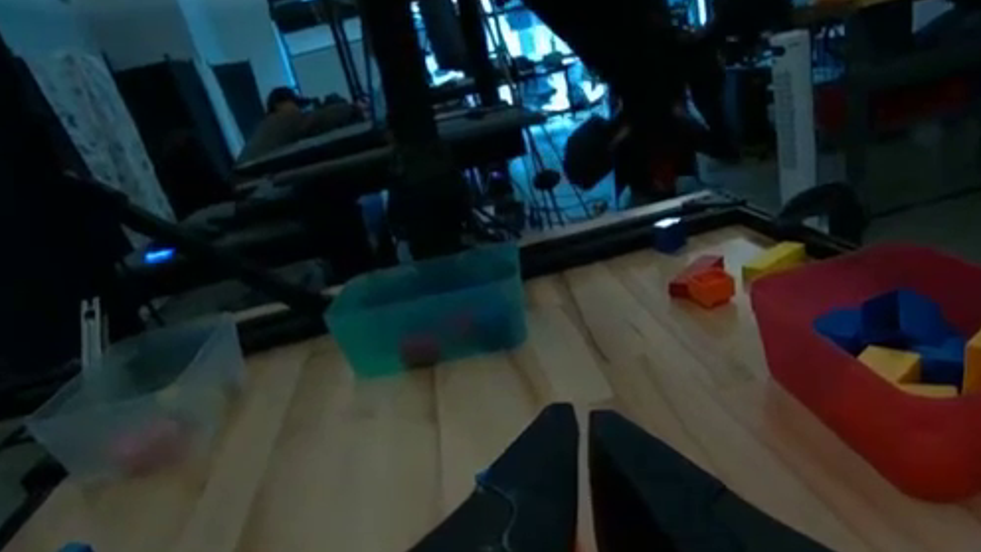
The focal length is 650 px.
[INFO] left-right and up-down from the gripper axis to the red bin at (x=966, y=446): 19.4 cm right; 10.3 cm down.
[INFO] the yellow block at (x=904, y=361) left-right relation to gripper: Right.
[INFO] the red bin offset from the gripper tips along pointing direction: 16.3 cm.
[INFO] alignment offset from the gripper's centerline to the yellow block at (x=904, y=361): 21.4 cm right; 9.9 cm down.
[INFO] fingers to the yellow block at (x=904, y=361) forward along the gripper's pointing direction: 25.2 cm.
